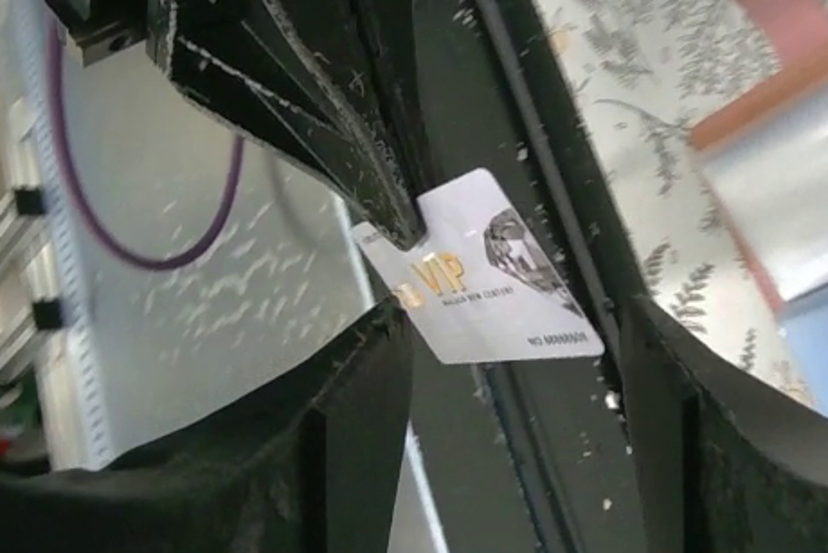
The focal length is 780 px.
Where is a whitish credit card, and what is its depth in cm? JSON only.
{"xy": [479, 292], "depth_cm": 20.9}
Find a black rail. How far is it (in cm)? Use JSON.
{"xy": [506, 94], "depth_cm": 35.9}
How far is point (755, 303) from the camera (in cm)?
28.4
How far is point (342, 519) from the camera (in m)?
0.091
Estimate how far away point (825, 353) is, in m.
0.256
